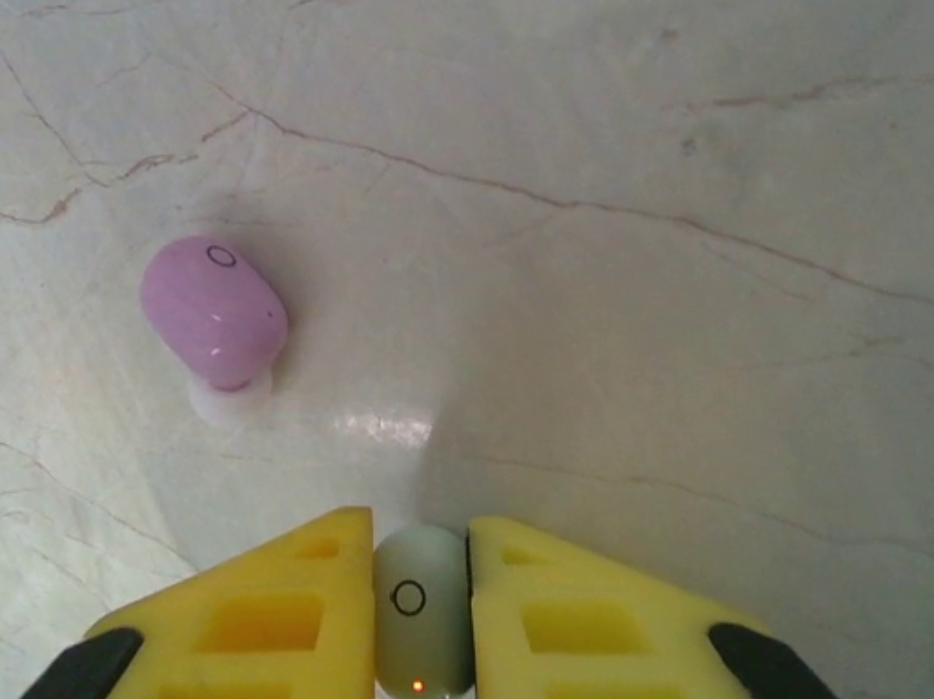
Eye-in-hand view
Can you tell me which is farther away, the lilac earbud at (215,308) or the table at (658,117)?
It's the lilac earbud.

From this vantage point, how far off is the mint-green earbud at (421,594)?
Close to 8.5 cm.

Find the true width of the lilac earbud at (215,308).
That'd be about 1.5 cm.

